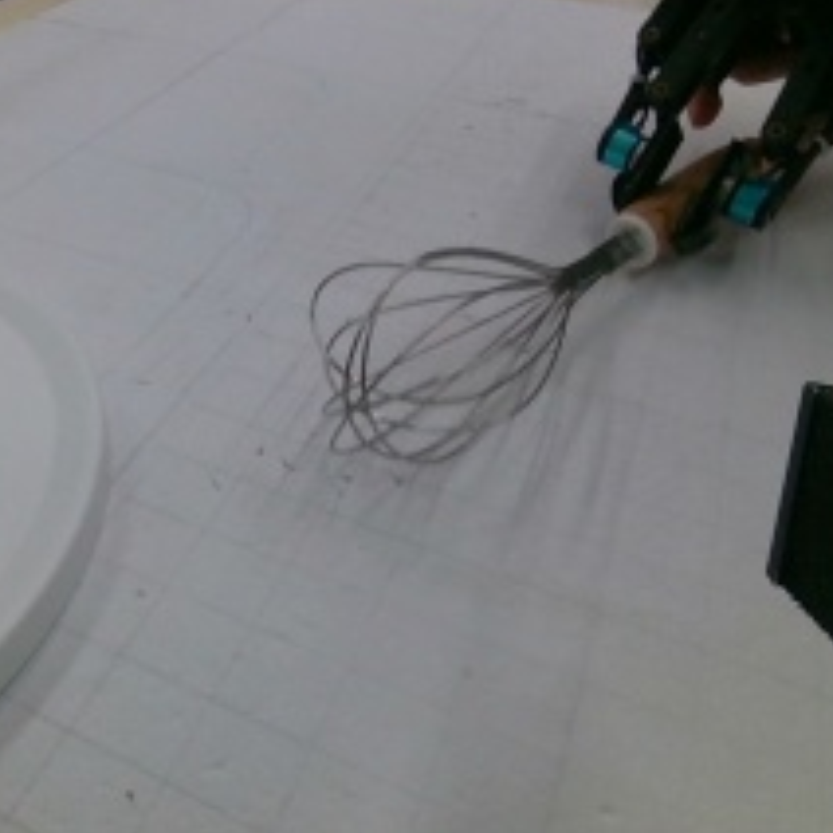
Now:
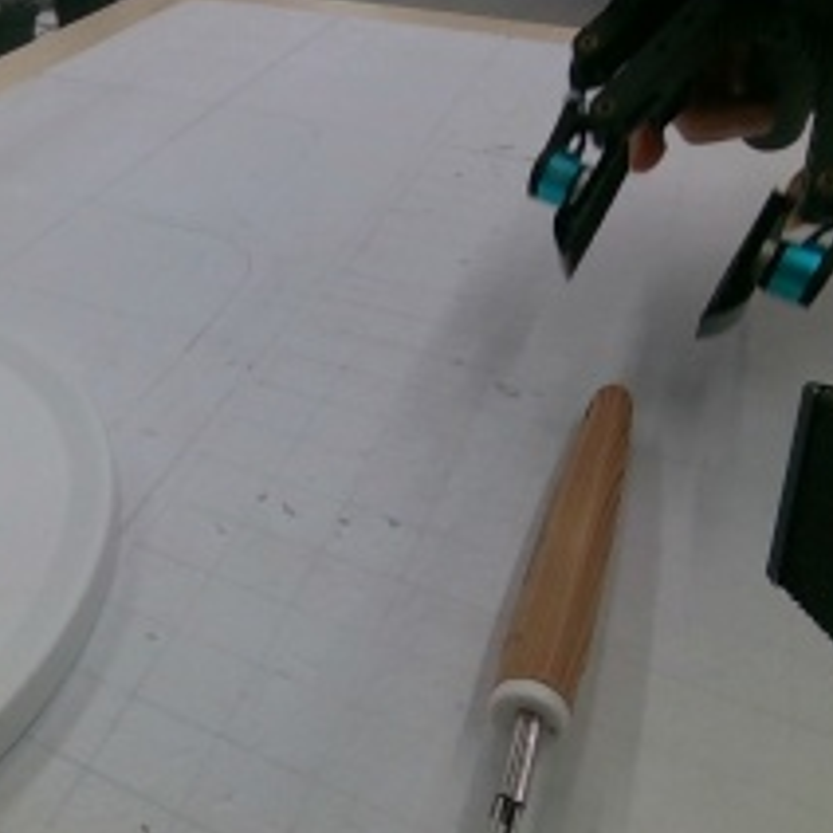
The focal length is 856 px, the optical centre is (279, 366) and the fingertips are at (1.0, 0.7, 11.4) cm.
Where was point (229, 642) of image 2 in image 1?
[223, 601]
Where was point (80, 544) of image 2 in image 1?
[66, 496]
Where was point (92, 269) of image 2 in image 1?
[84, 214]
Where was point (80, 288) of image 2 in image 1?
[72, 234]
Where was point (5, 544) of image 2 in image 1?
out of view
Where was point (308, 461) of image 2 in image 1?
[309, 415]
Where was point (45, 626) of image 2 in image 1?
[26, 582]
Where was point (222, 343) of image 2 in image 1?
[220, 292]
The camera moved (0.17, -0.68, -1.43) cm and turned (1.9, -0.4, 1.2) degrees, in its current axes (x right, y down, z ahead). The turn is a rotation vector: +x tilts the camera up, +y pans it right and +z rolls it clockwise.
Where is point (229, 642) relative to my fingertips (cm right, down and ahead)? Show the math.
Same point in image 1: (223, 601)
Lens distortion: small
Without the rotation = (223, 601) rotated by (-1.9, 0.4, -1.2) degrees = (234, 633)
Shift in y = 633 - 642 = -9 px, too small to triangulate
Depth by eye ≈ 21.2 cm
Right of the camera = (x - centre x) · depth / focal length = (229 - 279) · 21.2 / 856 = -1.2 cm
Down from the camera = (y - centre y) · depth / focal length = (642 - 366) · 21.2 / 856 = 6.8 cm
From the fingertips = (right, down, depth) - fingertips = (-1.2, 6.8, 21.2) - (1.0, 0.7, 11.4) = (-2.2, 6.1, 9.8) cm
Between the fingers? no
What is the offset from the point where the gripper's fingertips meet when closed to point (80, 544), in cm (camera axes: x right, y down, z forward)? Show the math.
Same point in image 1: (66, 496)
Lens distortion: small
Without the rotation = (66, 496) rotated by (-1.9, 0.4, -1.2) degrees = (74, 529)
Shift in y = 529 - 544 = -15 px
Pixels from centre = 529 - 366 = 163 px
Depth = (focal length · move down - pixels from centre · move ahead) / shift = (856 · (-0.68) - 163 · (-1.43)) / (-15) = (-582.08 - (-233.09)) / (-15) = -348.99 / (-15) = 23.3 cm
Right of the camera = (x - centre x) · depth / focal length = (80 - 279) · 23.3 / 856 = -5.4 cm
Down from the camera = (y - centre y) · depth / focal length = (544 - 366) · 23.3 / 856 = 4.8 cm
From the fingertips = (right, down, depth) - fingertips = (-5.4, 4.8, 23.3) - (1.0, 0.7, 11.4) = (-6.4, 4.1, 11.9) cm
Between the fingers? no
